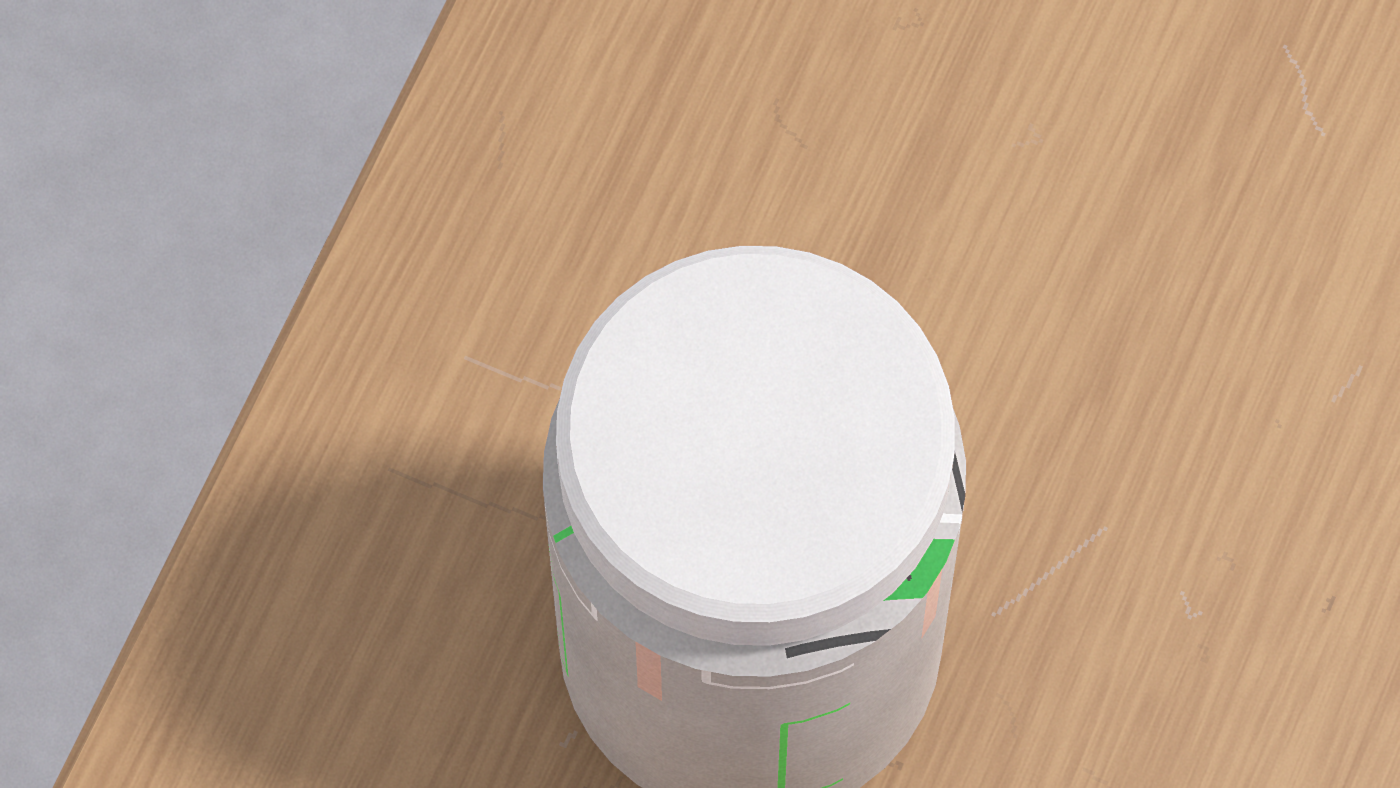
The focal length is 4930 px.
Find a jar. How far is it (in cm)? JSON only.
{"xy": [753, 523], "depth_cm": 68.0}
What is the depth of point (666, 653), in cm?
69.4
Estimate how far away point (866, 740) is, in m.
0.74
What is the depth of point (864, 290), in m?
0.69
